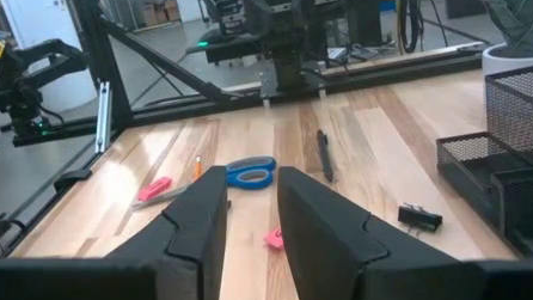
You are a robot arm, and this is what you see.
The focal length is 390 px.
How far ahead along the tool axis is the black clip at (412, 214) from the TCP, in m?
Roughly 0.204 metres.
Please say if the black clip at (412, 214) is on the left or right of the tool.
That's right.
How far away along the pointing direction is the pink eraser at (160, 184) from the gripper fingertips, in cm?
Still 37.3 centimetres.
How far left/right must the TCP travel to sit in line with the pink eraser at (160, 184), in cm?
8.7 centimetres to the left, more or less.
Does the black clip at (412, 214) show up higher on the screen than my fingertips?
No.
